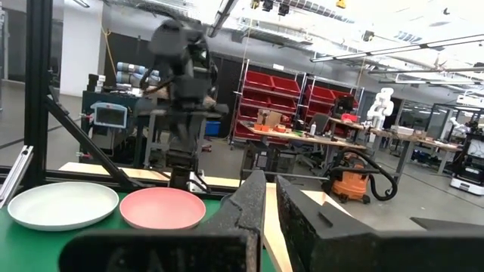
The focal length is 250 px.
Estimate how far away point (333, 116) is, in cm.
423.4
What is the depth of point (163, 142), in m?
3.074
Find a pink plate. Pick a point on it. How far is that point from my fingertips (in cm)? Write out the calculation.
Where the fingertips would meet: pixel (266, 178), depth ≈ 10.9 cm
Pink plate: pixel (155, 208), depth ≈ 60.2 cm
Ahead = object depth − fingertip depth = 60.2 − 10.9 = 49.3 cm
Right of the fingertips ≈ -22.6 cm
Down from the fingertips ≈ 15.7 cm
Distance = √(ahead² + right² + down²) = √(49.3² + (-22.6)² + 15.7²) = 56.5 cm
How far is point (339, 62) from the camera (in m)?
5.189
